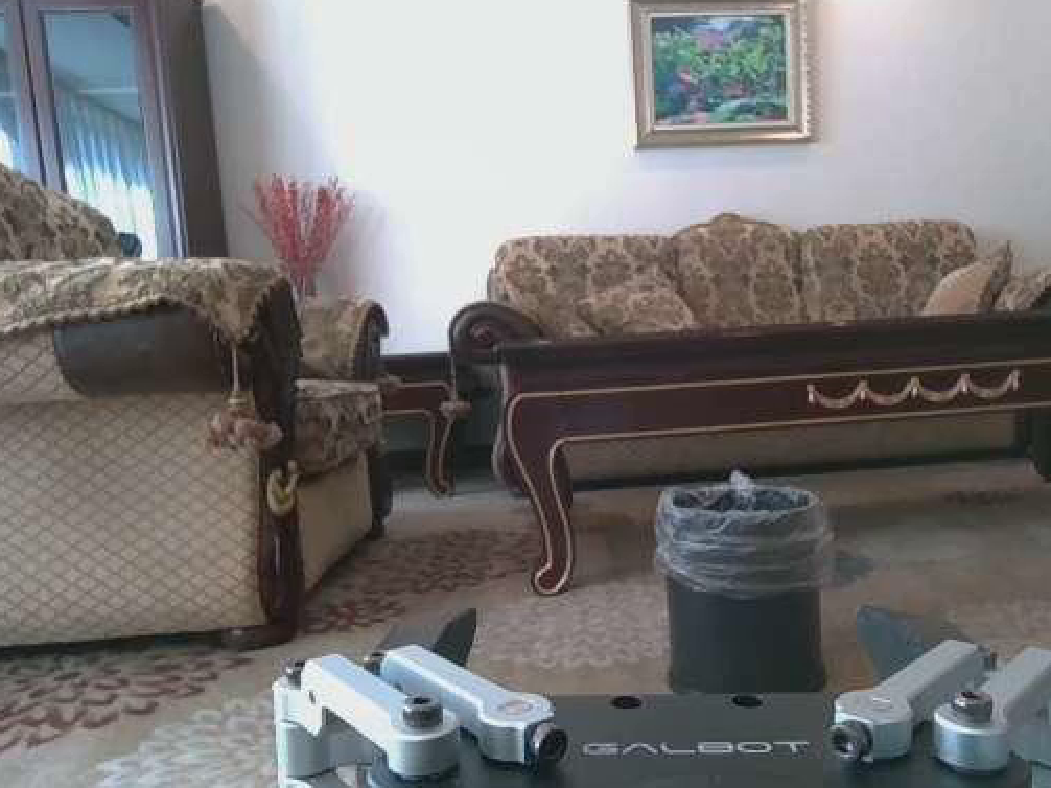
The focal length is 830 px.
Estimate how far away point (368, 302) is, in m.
2.221
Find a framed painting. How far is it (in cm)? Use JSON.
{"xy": [719, 70], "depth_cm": 358.5}
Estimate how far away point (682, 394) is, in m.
1.635
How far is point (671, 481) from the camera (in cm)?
275.4
